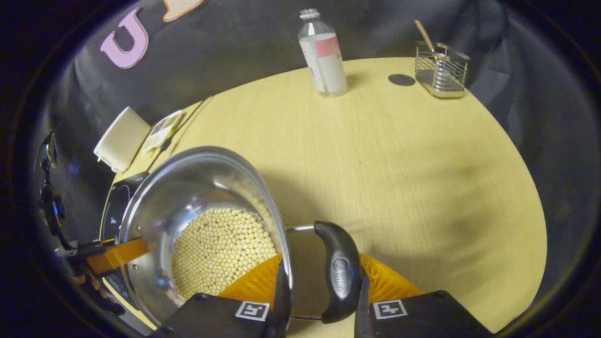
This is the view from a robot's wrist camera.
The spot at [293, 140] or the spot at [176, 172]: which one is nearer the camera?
The spot at [176, 172]
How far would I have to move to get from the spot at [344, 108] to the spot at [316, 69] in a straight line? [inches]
About 3.7 inches
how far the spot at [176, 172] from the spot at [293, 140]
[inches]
About 7.2 inches
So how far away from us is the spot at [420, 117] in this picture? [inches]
About 9.8 inches
